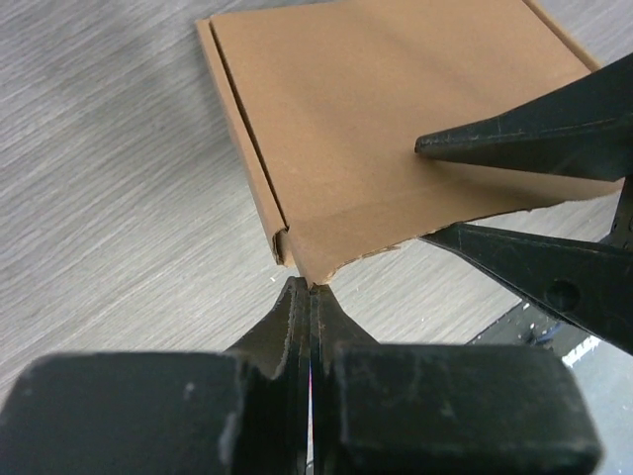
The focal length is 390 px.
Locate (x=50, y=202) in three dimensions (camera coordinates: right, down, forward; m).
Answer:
(-0.149, -0.021, 0.215)

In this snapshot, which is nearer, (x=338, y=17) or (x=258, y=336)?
(x=258, y=336)

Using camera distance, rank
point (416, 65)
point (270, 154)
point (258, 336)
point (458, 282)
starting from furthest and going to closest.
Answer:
1. point (458, 282)
2. point (416, 65)
3. point (270, 154)
4. point (258, 336)

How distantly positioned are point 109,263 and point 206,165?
0.08m

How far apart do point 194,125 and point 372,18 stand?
0.383 feet

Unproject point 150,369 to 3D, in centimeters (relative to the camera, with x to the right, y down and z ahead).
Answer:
(-1.4, 1.1, 3.3)

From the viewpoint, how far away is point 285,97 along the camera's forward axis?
0.581ft

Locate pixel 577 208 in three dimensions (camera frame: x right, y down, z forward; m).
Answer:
(0.243, -0.029, 0.360)

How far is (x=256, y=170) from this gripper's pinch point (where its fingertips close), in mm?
51

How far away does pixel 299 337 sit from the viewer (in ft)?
0.29

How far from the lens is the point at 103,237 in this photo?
9.07 inches

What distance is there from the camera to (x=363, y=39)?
0.20m

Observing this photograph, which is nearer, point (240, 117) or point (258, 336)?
point (258, 336)

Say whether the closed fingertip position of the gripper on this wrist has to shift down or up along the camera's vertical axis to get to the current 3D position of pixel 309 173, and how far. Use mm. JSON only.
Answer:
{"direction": "up", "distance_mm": 45}

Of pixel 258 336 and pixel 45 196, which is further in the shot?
pixel 45 196

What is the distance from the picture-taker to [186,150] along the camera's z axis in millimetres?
231

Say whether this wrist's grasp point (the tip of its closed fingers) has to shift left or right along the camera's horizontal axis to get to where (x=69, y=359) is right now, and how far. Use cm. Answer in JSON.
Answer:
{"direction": "left", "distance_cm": 1.8}

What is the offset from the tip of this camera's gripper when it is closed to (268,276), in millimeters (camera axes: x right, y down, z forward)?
(-31, 8, 126)

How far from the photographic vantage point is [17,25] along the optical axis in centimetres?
18.7

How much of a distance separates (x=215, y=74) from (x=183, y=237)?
0.349 ft

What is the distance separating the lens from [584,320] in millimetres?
93

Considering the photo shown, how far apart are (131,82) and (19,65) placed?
51 millimetres

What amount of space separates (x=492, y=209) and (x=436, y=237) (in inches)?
1.05

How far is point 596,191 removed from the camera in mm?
156

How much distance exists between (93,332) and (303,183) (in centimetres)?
18.4

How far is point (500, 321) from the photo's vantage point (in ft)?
1.22

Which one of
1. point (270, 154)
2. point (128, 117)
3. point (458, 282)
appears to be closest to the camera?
point (270, 154)
